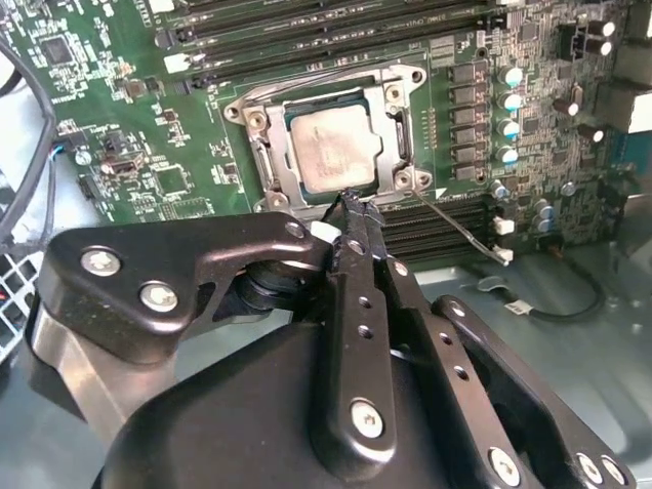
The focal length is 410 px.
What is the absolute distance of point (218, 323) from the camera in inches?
3.92

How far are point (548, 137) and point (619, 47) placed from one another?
4.9 centimetres

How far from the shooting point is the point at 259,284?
10.7cm

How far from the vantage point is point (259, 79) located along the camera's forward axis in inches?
7.79

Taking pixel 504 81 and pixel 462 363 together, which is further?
pixel 504 81

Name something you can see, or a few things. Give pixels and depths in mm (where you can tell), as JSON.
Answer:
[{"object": "small flat square silver-grey cpu", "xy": [331, 152], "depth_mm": 211}, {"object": "thin wire locking lever", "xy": [460, 229]}, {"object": "green circuit board", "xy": [152, 121], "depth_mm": 209}, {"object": "thin silver-grey metal cpu cover", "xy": [282, 171], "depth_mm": 217}]

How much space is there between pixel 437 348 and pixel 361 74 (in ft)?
0.499

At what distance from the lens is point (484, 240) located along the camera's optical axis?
245 mm

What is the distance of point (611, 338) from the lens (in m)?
0.194

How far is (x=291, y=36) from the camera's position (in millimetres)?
187

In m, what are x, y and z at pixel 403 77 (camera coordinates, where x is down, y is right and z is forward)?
(-0.082, 0.038, 0.198)

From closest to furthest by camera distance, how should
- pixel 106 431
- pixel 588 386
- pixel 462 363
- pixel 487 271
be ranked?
pixel 106 431, pixel 462 363, pixel 588 386, pixel 487 271

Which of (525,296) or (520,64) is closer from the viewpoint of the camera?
(520,64)

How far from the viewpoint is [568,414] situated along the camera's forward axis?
9.1 centimetres

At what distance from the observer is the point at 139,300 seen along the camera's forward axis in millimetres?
66

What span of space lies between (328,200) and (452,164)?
0.071 metres

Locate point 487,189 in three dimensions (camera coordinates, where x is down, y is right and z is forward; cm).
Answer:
(-3.2, 9.2, 23.2)

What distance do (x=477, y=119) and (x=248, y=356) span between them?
186 millimetres
